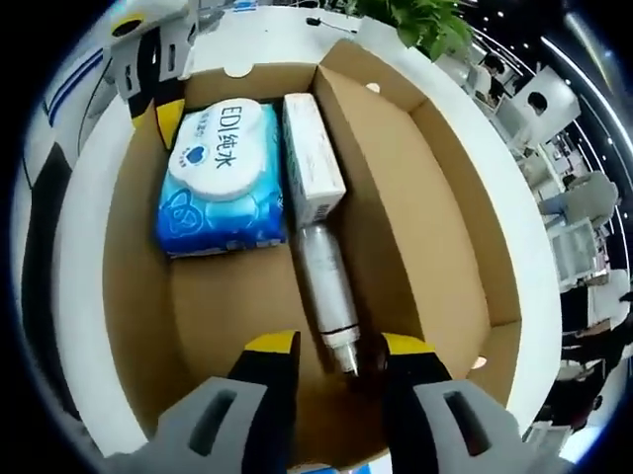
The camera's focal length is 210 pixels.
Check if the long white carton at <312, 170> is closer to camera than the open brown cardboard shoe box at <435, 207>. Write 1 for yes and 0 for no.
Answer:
1
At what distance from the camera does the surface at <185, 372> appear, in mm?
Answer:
108 millimetres
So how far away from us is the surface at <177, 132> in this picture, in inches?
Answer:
5.3 inches
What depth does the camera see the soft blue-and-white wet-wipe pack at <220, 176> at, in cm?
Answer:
11.3 centimetres
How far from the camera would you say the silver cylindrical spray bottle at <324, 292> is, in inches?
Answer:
5.5 inches
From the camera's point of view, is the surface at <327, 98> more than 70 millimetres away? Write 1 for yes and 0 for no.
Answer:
1
